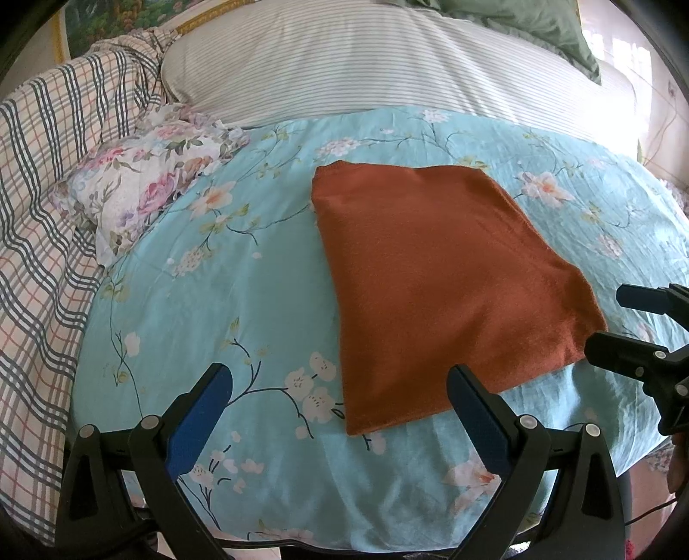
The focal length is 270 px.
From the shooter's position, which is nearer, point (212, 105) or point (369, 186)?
point (369, 186)

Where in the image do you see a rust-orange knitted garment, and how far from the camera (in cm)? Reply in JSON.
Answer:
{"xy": [435, 280], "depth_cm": 20.3}

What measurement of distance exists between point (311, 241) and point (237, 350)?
149mm

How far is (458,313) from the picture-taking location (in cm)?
18.3

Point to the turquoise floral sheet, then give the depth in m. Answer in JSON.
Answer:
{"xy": [224, 276], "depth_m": 0.288}

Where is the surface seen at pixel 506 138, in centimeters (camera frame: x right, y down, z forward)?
(35.0, -31.5, 41.1)

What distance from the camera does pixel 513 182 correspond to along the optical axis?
349mm

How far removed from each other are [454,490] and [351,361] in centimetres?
12.1

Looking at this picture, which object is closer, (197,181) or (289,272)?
(289,272)

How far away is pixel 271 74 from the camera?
0.44 metres

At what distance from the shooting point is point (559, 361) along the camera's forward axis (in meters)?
0.15

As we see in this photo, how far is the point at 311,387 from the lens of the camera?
19.4 centimetres

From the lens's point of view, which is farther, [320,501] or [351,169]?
[351,169]

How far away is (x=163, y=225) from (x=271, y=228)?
0.23m

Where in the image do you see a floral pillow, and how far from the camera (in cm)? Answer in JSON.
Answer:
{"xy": [142, 185], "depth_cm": 37.9}

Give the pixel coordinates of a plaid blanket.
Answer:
[48,207]

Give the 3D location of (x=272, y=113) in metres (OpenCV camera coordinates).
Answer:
(-0.160, -0.418, 0.522)

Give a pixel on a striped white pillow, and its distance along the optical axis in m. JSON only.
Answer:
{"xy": [366, 65], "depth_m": 0.421}

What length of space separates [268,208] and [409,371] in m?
0.30

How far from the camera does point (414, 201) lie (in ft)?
0.91

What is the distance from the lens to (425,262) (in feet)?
0.71

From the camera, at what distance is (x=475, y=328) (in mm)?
175
